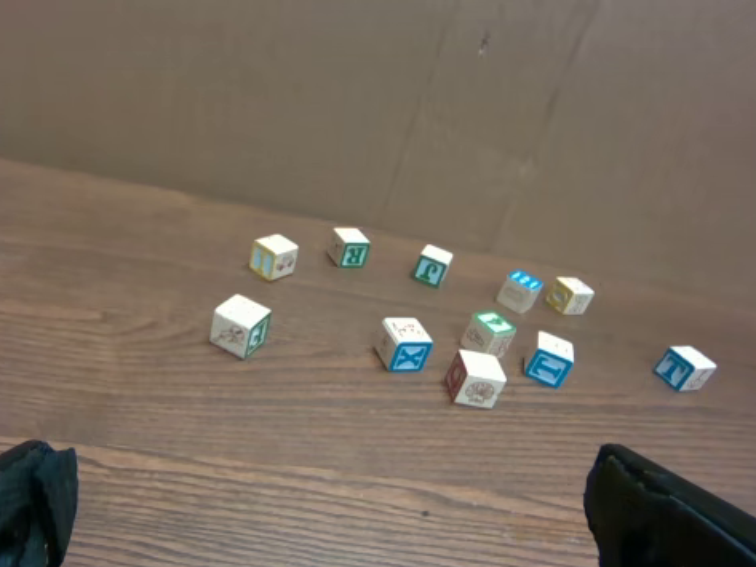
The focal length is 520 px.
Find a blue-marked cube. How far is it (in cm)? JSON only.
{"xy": [686, 368], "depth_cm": 46.4}
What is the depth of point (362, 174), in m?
0.609
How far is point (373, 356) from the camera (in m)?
0.411
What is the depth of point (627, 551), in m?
0.082
